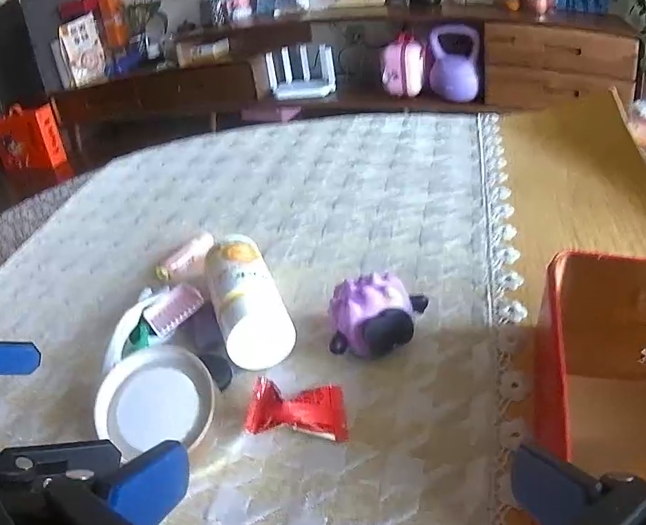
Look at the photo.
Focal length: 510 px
Prompt: How far back from the lens is pixel x=210, y=433 (mm)? Leave out the unit.
Response: 290

Prompt: How far does the camera sit from pixel x=278, y=104 (mm)? Leave out the unit.
Response: 1918

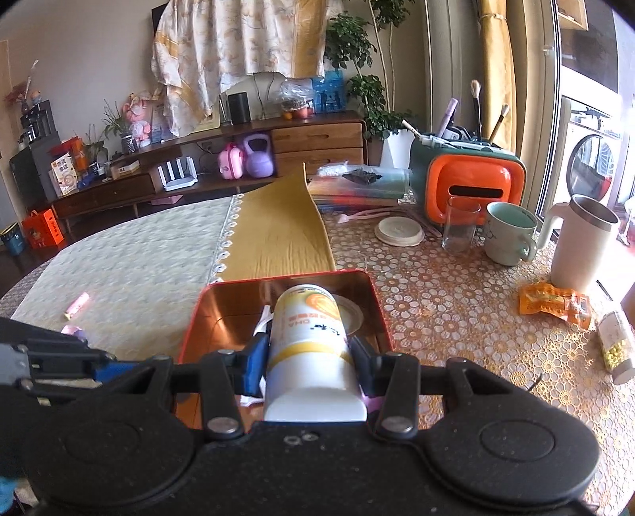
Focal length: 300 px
Prompt: How far back from the lens is pixel x=431, y=271 (mm)? Leave out the unit.
Response: 399

Prompt: How far does the camera sit from pixel x=148, y=53 (mm)? Leave out the unit.
Response: 1390

